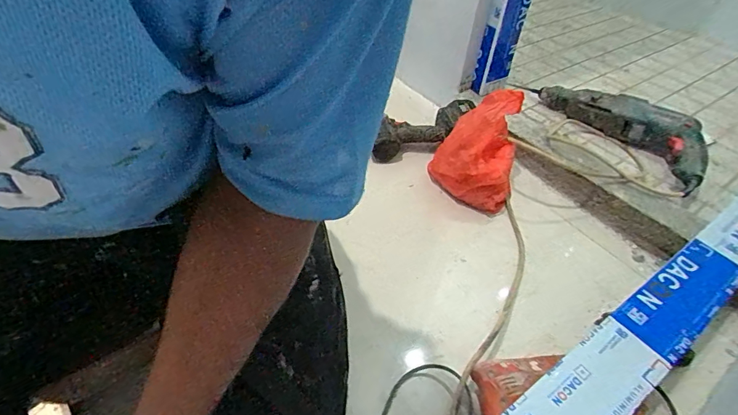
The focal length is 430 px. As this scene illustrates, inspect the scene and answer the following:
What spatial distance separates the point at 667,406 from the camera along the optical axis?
543mm

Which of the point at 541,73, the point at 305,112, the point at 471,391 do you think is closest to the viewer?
the point at 305,112

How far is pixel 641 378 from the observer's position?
46.9 centimetres

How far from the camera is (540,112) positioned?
104.8cm

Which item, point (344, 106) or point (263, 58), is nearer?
point (263, 58)

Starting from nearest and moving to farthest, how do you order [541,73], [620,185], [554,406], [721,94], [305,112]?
1. [305,112]
2. [554,406]
3. [620,185]
4. [721,94]
5. [541,73]

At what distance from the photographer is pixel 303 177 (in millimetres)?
286

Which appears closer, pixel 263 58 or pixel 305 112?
pixel 263 58

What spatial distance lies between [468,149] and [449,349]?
0.340 meters

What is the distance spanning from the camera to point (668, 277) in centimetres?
57.6

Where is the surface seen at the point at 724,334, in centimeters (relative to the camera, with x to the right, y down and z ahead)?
(52.5, 18.8, 63.2)

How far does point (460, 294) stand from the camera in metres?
0.680

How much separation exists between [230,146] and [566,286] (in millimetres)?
640

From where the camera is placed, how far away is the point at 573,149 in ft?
2.739

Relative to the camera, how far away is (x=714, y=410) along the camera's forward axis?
529 millimetres

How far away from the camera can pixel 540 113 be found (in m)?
1.051

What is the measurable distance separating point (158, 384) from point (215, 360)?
0.045 m

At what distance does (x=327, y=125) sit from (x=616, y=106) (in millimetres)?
844

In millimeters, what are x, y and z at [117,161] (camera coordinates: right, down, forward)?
(-121, -22, 206)

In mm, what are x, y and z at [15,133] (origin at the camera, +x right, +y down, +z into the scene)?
(-146, -30, 176)

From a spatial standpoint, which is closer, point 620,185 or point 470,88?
point 620,185

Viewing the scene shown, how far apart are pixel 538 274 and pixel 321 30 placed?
26.56 inches

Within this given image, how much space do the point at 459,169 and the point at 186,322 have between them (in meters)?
0.548
